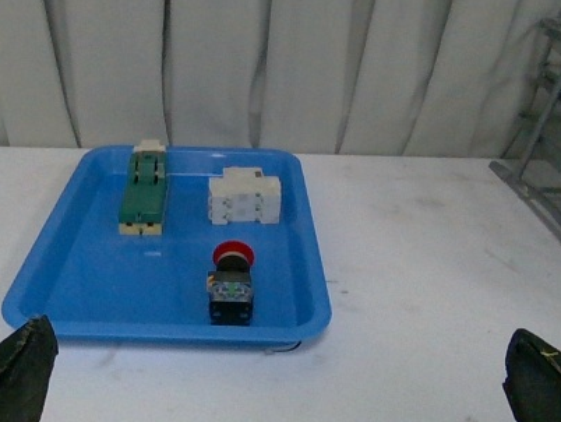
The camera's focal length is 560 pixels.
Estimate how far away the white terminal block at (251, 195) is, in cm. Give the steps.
True size: about 7.5 cm
Edges: (208, 195), (281, 195)
Size in pixels = 281 - 208 = 73 px
Depth = focal length * true size / size in pixels = 560 * 7.5 / 73 = 57.5 cm
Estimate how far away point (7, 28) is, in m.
0.638
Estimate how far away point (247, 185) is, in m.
0.593
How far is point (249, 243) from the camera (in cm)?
56.6
